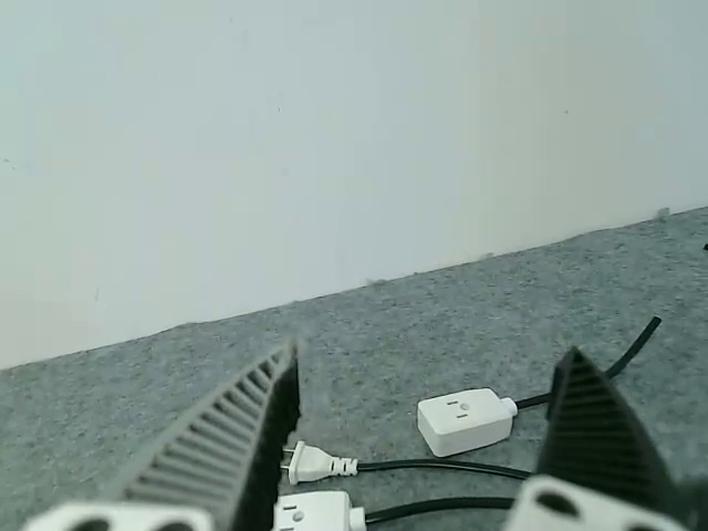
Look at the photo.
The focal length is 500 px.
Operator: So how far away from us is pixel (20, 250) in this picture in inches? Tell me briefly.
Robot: The range from the camera to pixel (20, 250) is 17.1 inches.
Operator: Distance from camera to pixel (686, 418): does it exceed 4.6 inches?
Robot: yep
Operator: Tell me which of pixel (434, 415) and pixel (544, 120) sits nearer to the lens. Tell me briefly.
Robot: Between pixel (434, 415) and pixel (544, 120), the one closer to the camera is pixel (434, 415).
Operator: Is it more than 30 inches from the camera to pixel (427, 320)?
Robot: nope
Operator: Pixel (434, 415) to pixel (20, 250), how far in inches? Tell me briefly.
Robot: Measured in 3D, the distance from pixel (434, 415) to pixel (20, 250) is 14.9 inches.
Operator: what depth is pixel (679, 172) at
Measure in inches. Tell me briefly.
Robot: The camera is separated from pixel (679, 172) by 20.3 inches.
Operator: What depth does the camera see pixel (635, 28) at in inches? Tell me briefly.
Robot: The distance from the camera to pixel (635, 28) is 17.7 inches.
